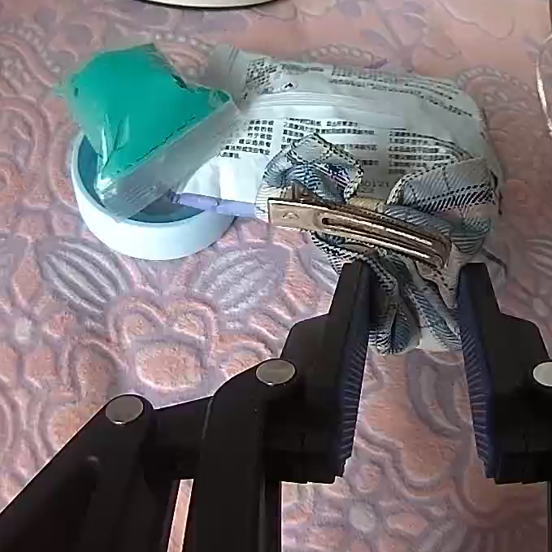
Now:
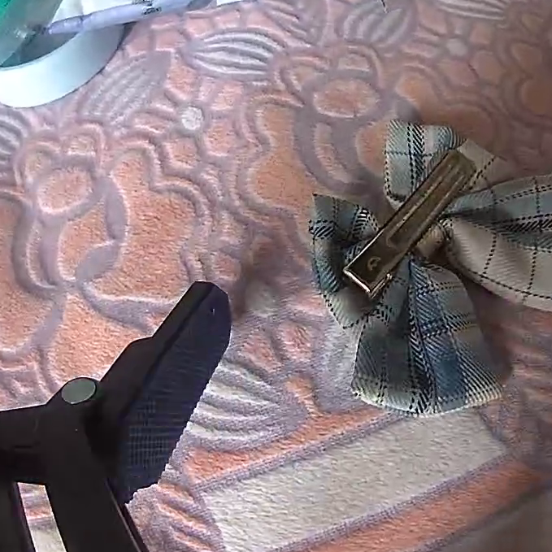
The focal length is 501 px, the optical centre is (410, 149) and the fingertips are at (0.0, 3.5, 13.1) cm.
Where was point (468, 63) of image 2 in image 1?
[547, 325]
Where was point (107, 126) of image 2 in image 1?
[220, 314]
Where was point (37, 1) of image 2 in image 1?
[172, 162]
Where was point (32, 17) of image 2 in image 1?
[162, 178]
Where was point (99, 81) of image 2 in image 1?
[211, 257]
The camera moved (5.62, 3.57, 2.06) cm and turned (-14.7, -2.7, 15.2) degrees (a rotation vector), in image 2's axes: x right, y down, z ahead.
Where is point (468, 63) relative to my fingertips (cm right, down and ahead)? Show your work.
Same point in image 1: (547, 325)
Lens distortion: too large to triangulate
Depth by eye ≈ 18.1 cm
Right of the camera = (x - centre x) · depth / focal length = (468 - 410) · 18.1 / 501 = 2.1 cm
Down from the camera = (y - centre y) · depth / focal length = (63 - 149) · 18.1 / 501 = -3.1 cm
Offset = (right, down, depth) - fingertips = (2.1, -3.1, 18.1) - (0.0, 3.5, 13.1) = (2.1, -6.6, 5.0) cm
Between the fingers? no
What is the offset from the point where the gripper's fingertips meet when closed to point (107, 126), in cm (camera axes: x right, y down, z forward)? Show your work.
Same point in image 1: (220, 314)
Lens distortion: too large to triangulate
Depth by eye ≈ 14.5 cm
Right of the camera ≈ -10.1 cm
Down from the camera ≈ -0.8 cm
Offset = (right, down, depth) - fingertips = (-10.1, -0.8, 14.5) - (0.0, 3.5, 13.1) = (-10.1, -4.3, 1.4) cm
Between the fingers? no
